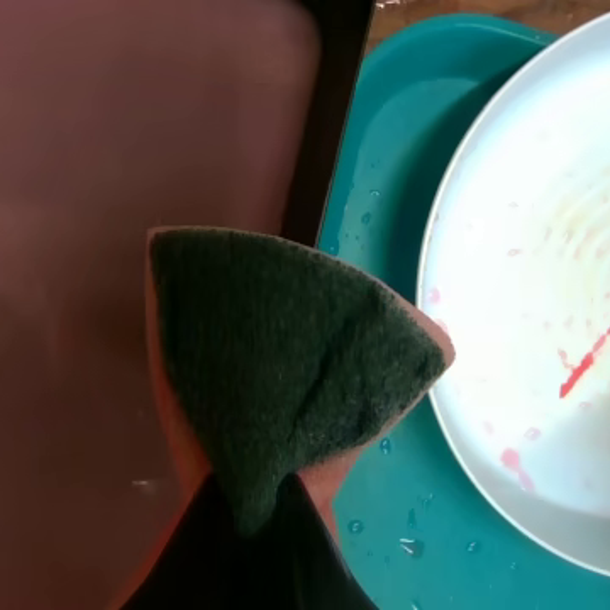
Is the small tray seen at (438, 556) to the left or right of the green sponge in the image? right
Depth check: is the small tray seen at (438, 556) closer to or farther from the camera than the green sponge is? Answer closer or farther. farther
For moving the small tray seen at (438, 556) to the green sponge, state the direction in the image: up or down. up
